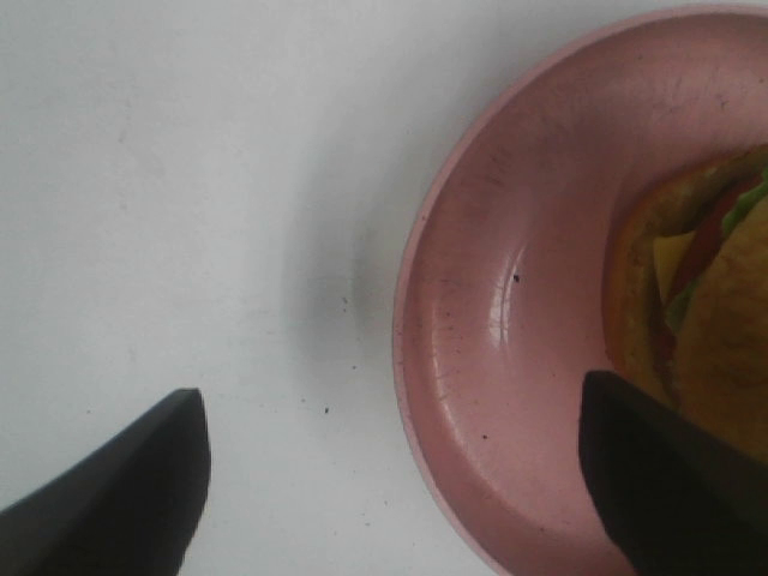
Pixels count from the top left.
Is the plate @ column 516, row 361 less than 0.19 m from the gripper's fingertips? True or false?
true

